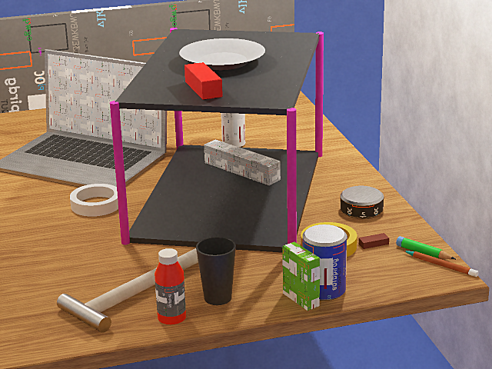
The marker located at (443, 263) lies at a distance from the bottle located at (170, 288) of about 0.50 metres.
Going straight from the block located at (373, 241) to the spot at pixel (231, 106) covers 0.37 metres.
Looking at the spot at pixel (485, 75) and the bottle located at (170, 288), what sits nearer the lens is the bottle located at (170, 288).
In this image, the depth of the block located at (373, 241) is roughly 1.91 metres.
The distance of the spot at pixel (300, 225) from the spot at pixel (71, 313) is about 0.50 metres.
